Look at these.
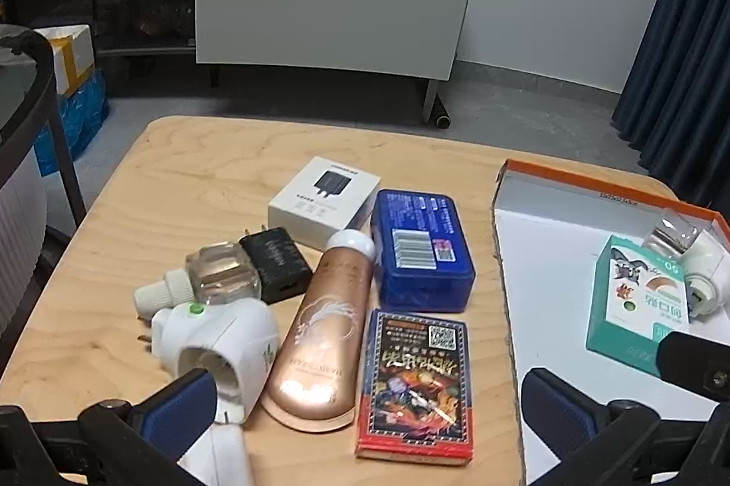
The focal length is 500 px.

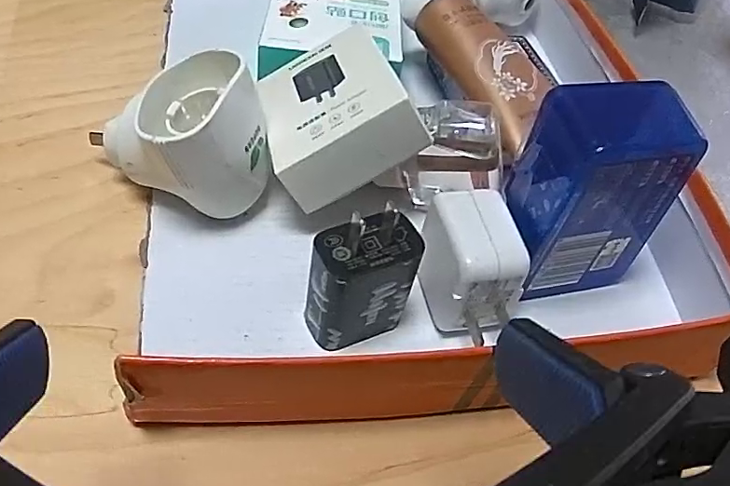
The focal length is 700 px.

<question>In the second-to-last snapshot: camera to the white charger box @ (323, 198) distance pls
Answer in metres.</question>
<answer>0.351 m</answer>
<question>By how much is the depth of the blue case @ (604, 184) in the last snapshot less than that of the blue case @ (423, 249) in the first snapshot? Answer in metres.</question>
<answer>0.105 m</answer>
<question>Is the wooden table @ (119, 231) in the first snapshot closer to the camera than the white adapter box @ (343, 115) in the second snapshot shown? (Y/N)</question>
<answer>N</answer>
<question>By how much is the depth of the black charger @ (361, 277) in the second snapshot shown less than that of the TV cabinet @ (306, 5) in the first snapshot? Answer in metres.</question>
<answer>0.748 m</answer>
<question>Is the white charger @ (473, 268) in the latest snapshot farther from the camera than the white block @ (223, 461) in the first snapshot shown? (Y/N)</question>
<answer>Y</answer>
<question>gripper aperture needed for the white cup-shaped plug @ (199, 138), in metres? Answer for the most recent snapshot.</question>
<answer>0.063 m</answer>
